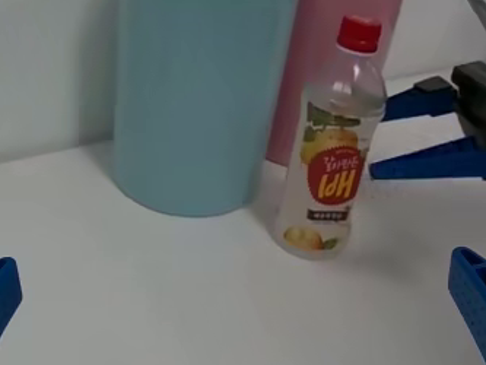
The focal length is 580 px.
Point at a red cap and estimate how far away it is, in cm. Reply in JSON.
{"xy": [359, 35], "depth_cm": 41.5}
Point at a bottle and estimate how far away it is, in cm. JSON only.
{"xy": [337, 123], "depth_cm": 42.2}
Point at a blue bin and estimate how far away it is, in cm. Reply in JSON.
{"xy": [202, 54], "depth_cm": 43.4}
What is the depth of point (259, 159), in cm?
51.0
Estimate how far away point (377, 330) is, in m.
0.398
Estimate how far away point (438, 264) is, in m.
0.476
